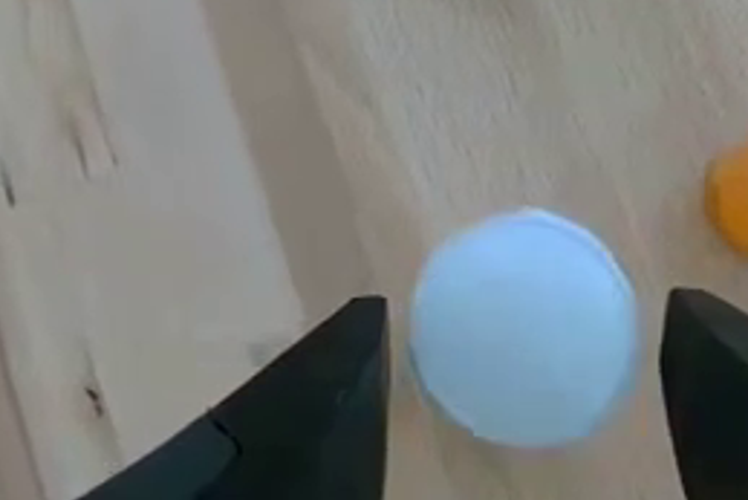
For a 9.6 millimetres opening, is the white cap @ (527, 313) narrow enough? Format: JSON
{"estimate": false}

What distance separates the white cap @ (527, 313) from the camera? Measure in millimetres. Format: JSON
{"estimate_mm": 98}

